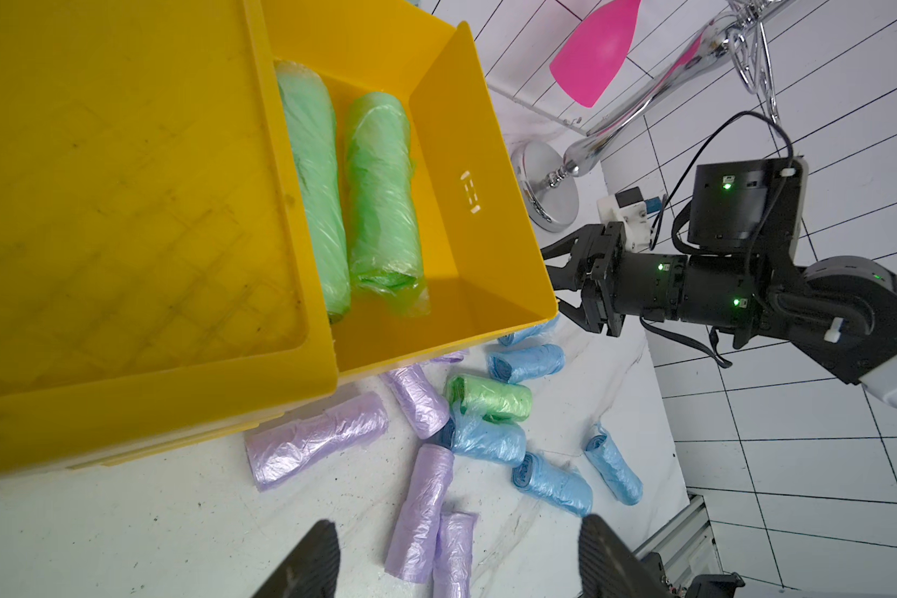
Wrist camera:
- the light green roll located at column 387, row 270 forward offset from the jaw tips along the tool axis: 0.114 m.
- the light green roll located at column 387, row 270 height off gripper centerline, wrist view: Up: 0.028 m.
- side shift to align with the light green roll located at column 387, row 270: Left: 0.031 m.
